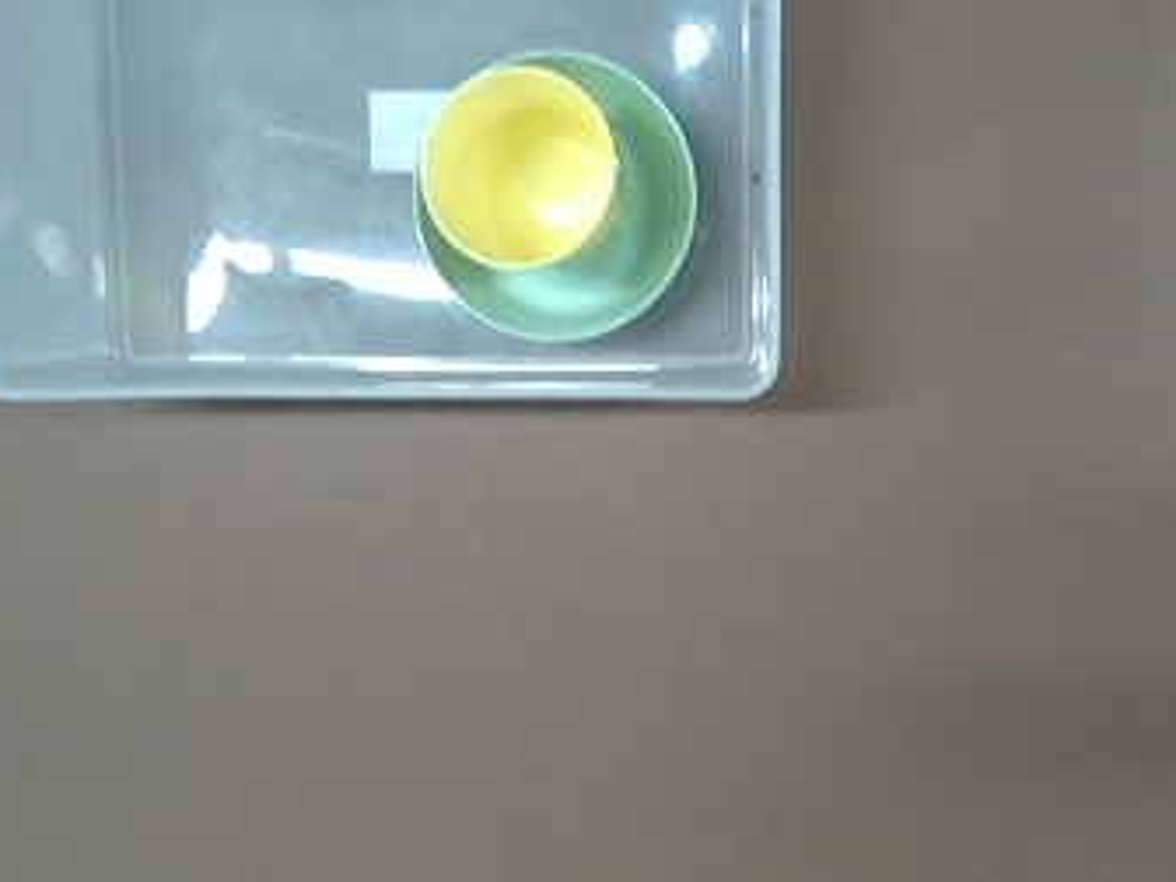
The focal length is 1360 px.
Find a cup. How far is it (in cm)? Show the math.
Position in the image: (519, 152)
Edge pixels: (461, 89), (579, 246)
Apparent span = √((579 − 461)² + (246 − 89)²) = 196 px
Actual span ≈ 7.5 cm
Depth = focal length × actual span ÷ apparent span = 1360 × 7.5 ÷ 196 = 52.0 cm
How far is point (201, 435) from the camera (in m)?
0.629
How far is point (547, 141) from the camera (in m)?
0.544
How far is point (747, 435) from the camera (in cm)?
62.4
